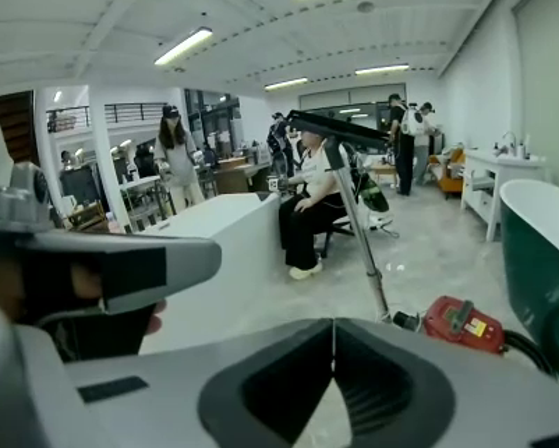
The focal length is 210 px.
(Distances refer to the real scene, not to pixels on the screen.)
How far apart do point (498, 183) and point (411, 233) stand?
97.1cm

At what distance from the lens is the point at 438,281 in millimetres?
1168

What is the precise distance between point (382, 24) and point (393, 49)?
1.200m

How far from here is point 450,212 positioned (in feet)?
6.844

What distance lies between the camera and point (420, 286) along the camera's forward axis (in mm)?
1185

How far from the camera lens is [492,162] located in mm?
1226

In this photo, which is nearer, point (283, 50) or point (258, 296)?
point (258, 296)

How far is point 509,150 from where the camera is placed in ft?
4.301

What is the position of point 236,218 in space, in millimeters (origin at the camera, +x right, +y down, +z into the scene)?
(-282, -35, 1403)

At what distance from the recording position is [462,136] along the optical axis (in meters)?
2.943

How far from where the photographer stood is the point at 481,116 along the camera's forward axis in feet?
6.533

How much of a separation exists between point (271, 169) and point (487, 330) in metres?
3.353

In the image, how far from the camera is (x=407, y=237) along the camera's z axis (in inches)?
71.07

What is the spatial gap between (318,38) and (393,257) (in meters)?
4.010

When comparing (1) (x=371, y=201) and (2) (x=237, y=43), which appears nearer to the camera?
(1) (x=371, y=201)

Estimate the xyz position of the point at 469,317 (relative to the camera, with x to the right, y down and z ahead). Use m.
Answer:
(0.567, 0.311, 0.457)

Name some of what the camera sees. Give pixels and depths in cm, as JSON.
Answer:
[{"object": "canister", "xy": [515, 148], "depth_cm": 120.3}]

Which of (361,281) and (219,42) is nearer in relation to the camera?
(361,281)
